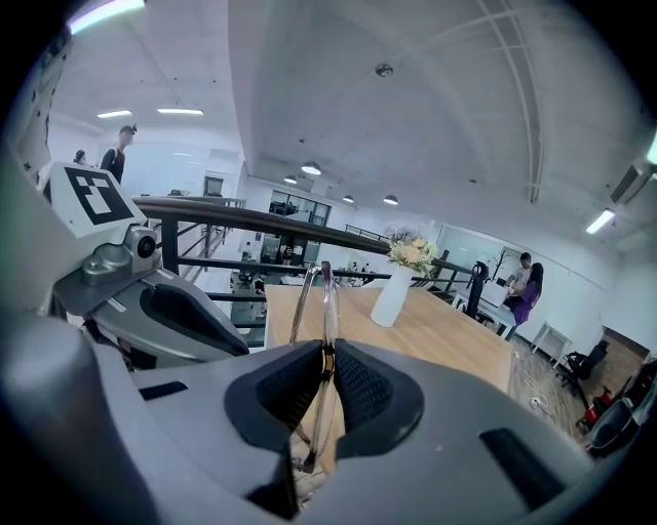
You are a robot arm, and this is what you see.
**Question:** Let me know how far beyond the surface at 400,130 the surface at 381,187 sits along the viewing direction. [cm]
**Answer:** 265

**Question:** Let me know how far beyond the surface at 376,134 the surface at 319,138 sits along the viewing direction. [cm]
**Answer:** 54

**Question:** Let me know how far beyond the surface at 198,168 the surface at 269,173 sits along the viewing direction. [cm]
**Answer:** 210

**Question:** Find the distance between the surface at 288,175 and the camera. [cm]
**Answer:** 525

